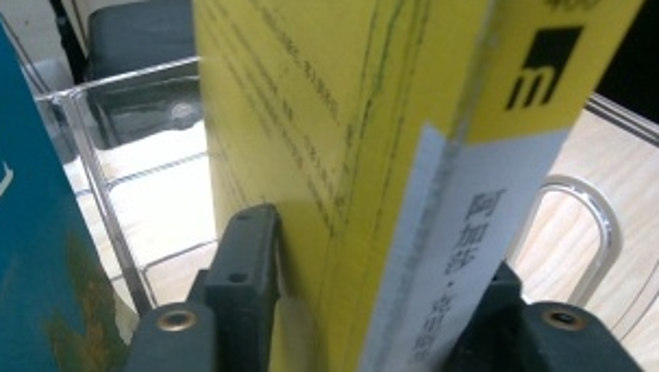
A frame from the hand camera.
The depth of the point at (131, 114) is 18 centimeters.
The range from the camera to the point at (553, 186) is 19 centimeters.
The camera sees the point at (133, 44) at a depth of 99 centimeters.
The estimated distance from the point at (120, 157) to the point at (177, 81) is 4 centimeters.
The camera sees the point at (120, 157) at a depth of 19 centimeters.
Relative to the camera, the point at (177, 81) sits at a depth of 18 centimeters.
